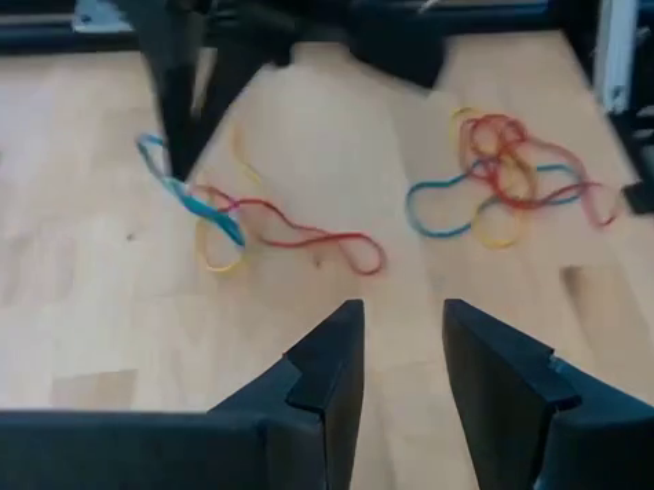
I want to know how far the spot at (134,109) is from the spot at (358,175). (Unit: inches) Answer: 7.6
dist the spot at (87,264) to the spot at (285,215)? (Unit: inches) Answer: 5.3
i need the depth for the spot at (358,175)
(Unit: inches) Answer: 13.5
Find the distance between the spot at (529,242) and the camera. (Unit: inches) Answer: 12.2
